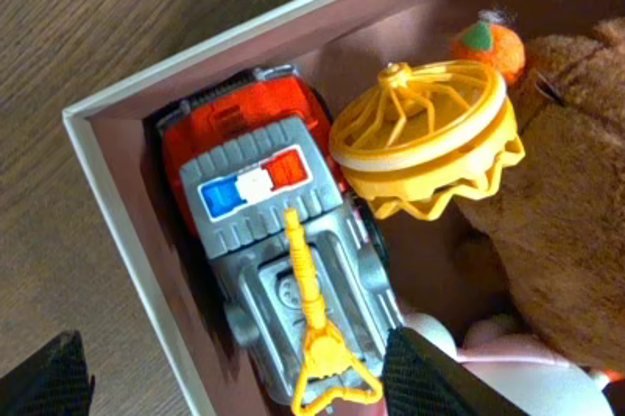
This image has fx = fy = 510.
[request] To aim at the brown plush at (x=608, y=220), where should the TCP go, across and up or down?
a: 4 in to the right and 0 in up
b: 4 in to the left and 0 in up
[reply] a: 4 in to the right and 0 in up
[request] Going 1 in along the direction the fingers point: short of the brown plush at (x=608, y=220) still?
a: No
b: Yes
[reply] b: Yes
